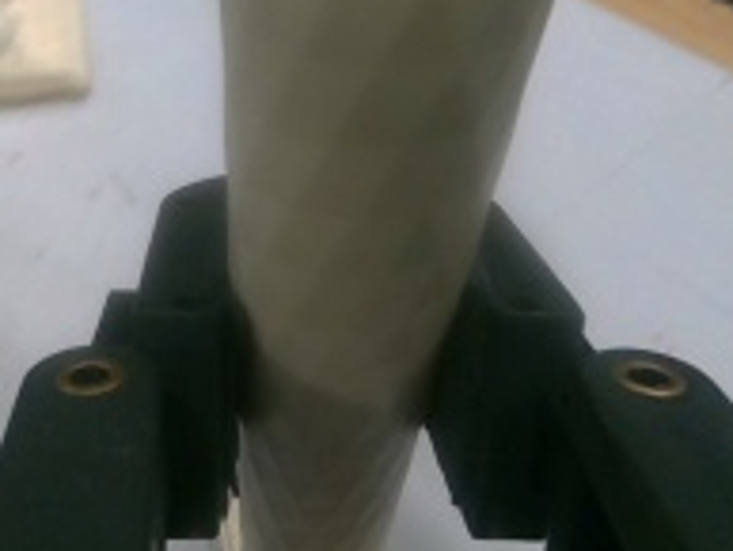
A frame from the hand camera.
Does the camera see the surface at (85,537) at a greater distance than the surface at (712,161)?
No.
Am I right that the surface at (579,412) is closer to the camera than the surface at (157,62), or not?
Yes.
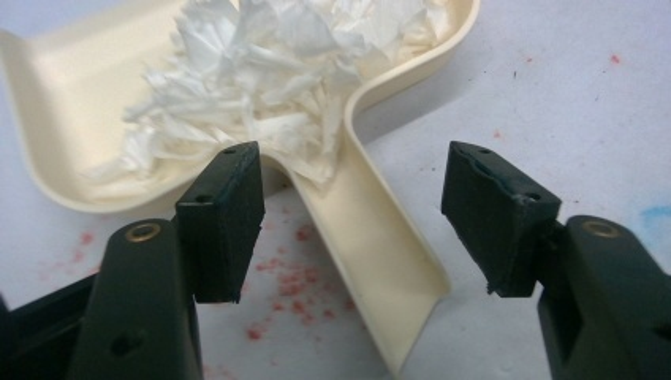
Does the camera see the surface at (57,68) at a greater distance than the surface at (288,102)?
Yes.
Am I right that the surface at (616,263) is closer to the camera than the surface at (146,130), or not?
Yes.
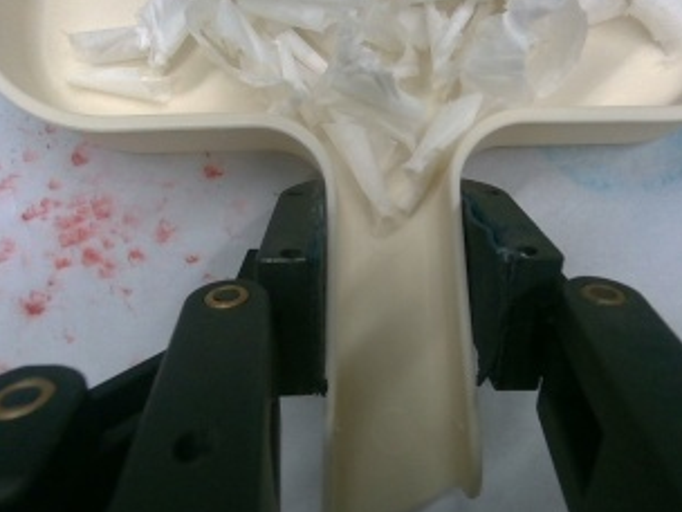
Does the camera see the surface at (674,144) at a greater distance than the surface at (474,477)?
Yes.
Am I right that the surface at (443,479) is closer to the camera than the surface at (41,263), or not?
Yes.
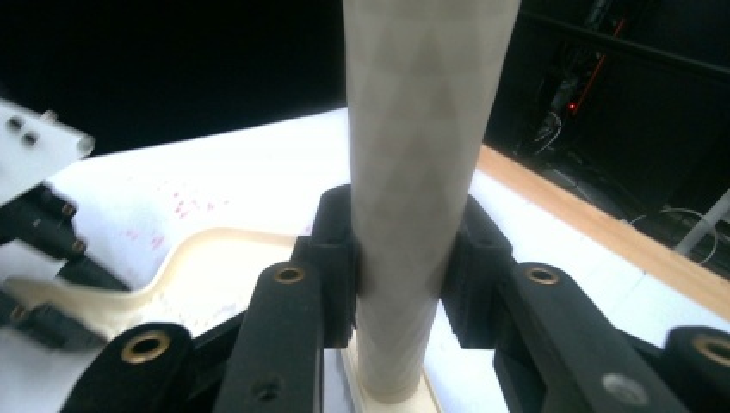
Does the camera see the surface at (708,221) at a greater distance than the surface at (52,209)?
Yes.
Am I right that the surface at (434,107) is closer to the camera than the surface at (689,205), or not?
Yes.
